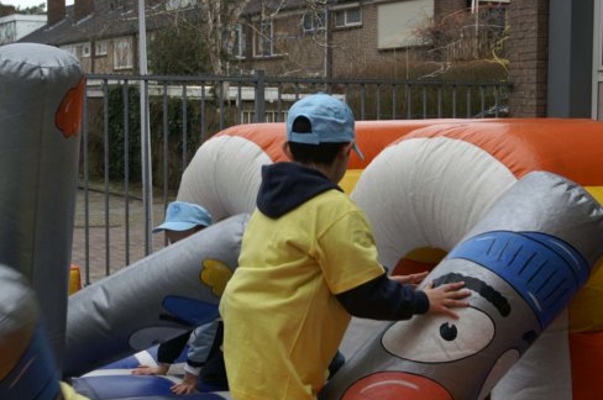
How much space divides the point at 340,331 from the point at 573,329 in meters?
0.77

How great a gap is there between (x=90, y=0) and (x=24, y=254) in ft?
145

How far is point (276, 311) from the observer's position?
105 inches

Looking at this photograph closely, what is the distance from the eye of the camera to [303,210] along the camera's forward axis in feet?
8.65

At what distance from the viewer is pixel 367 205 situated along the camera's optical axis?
356cm

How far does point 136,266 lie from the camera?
13.1ft

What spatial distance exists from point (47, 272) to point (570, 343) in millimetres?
1654

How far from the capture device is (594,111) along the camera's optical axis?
7.63 metres

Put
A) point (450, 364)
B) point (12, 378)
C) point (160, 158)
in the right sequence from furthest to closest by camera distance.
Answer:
point (160, 158), point (450, 364), point (12, 378)

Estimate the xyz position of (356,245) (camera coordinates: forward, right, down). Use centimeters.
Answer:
(256, 15, 13)

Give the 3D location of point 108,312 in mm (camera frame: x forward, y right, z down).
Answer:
(3898, -809, 473)

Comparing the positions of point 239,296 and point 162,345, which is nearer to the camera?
point 239,296

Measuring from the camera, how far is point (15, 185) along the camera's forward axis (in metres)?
2.78

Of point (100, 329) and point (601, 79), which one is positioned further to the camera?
point (601, 79)

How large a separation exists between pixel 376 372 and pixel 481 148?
0.90 meters

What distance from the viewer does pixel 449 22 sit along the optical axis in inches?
926

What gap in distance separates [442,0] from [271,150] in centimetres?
2303

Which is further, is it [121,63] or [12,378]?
[121,63]

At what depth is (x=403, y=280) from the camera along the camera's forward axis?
10.1 feet

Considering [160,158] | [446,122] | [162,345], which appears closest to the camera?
[446,122]

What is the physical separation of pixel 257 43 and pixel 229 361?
25480 mm

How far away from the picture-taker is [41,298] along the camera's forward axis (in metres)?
2.87

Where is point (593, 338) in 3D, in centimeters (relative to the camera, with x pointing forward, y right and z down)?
(294, 94, 45)
